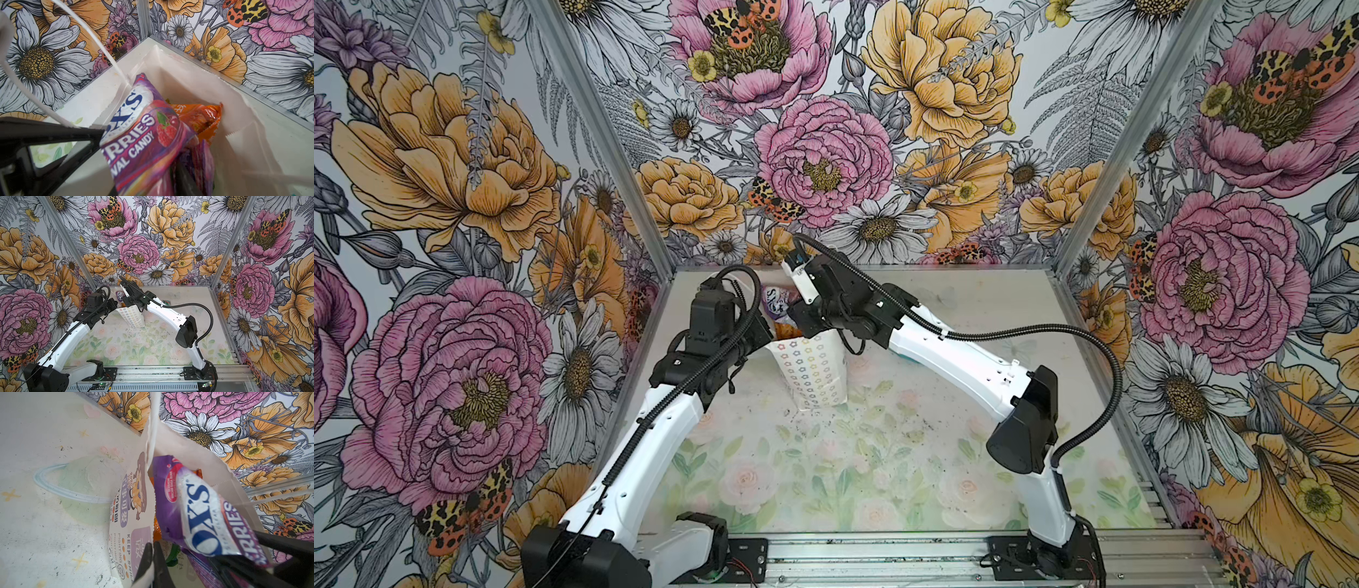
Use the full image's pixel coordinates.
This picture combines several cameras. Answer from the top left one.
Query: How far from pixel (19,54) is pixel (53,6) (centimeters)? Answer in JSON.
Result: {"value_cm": 15.8}
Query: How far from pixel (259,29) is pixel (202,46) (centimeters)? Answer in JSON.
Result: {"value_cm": 17.4}
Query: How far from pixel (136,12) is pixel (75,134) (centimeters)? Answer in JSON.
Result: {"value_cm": 58.2}
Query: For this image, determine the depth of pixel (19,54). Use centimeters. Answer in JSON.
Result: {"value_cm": 32.0}
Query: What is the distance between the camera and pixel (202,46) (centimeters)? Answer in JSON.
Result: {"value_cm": 46.4}
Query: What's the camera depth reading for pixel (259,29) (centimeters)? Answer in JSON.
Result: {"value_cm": 31.8}
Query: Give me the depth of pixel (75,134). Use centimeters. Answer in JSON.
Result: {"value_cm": 10.1}
